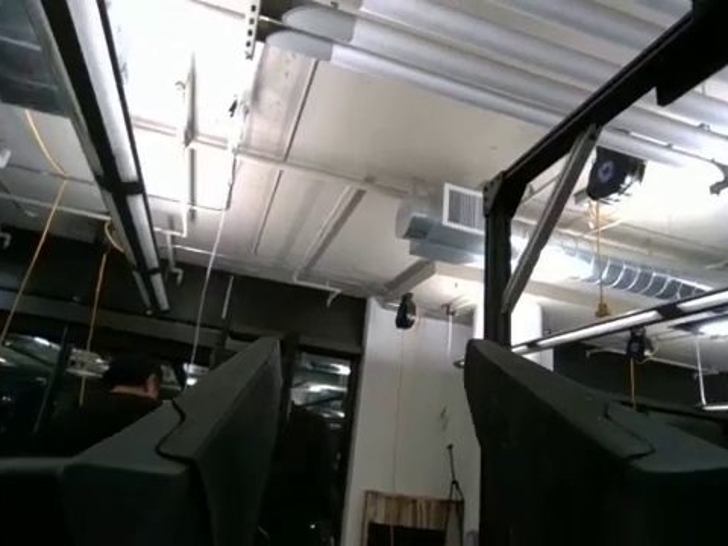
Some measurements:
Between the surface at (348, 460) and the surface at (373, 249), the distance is 2.05 m.
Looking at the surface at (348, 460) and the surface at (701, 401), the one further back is the surface at (701, 401).
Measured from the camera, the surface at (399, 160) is 3.11 m away.
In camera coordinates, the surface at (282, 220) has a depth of 4.05 m.
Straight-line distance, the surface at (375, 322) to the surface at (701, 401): 3.63 m.
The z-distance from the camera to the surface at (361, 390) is 4.93 m.
